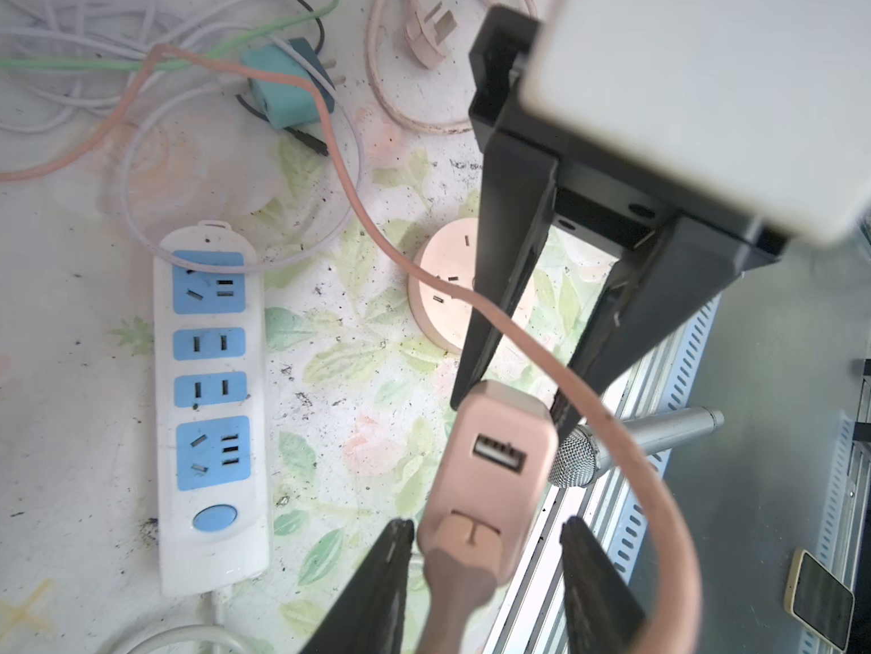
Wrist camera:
With image rows numbered from the top starting at zero, is the row number of the USB port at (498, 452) smaller than that of the white power strip?
No
Suppose the white power strip stays put and the gripper edges right from the camera's view. Does the gap between them shrink?
No
To push the USB port away from the white power strip, which side of the USB port does my hand go on, right or left, from the camera's view?
Left
In a Cartesian frame with y pointing up over the image, would subtracting the y of the white power strip from the y of the USB port give a positive or negative number?
Negative
